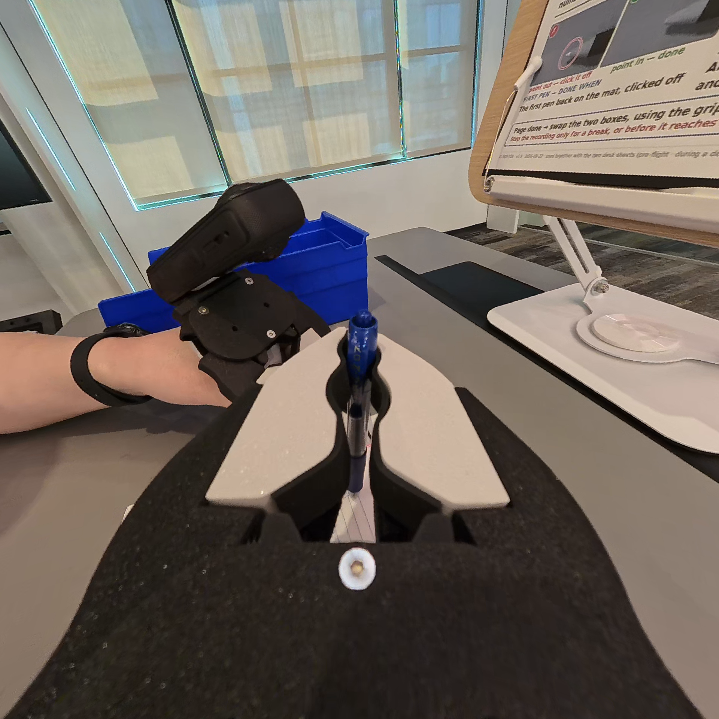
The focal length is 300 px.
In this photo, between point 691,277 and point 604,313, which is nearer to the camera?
point 604,313

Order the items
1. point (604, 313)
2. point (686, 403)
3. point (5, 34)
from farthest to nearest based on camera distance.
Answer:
point (5, 34) → point (604, 313) → point (686, 403)

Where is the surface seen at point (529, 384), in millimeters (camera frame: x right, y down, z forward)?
(144, 21, 256)

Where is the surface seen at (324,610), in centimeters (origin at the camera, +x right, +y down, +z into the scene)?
(-0.5, 3.7, 4.4)

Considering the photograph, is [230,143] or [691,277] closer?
[691,277]

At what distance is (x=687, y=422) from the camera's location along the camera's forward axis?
0.661ft

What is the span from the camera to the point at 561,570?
5.3 centimetres

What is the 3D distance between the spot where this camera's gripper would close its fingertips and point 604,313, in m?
0.31

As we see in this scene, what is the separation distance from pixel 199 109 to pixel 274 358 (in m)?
2.83

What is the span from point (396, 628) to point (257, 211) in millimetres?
143

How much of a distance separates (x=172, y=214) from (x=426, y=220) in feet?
7.40

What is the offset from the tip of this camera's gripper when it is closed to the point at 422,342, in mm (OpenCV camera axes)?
(69, -8, 186)

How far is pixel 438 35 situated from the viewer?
2397mm

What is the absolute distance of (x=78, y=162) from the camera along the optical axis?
2014 millimetres

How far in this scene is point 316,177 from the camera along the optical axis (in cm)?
253.5

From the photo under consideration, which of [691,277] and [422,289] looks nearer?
[422,289]

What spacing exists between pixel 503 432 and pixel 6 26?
3155mm

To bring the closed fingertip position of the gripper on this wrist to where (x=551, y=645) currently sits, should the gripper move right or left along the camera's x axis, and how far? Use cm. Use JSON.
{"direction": "right", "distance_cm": 2.7}

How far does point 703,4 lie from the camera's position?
0.500ft

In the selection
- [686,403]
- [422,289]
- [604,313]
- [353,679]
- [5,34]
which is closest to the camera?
[353,679]

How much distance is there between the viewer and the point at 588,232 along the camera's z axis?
2.75 m

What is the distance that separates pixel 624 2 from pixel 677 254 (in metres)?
2.85

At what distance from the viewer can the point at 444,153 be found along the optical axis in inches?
110.37

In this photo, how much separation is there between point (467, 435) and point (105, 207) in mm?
3014

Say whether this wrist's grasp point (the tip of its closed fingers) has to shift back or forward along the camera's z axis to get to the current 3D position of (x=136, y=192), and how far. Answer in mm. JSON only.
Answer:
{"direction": "forward", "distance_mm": 2089}

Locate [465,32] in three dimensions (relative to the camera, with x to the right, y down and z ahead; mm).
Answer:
(859, -2653, 2449)

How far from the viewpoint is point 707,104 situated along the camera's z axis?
148 mm
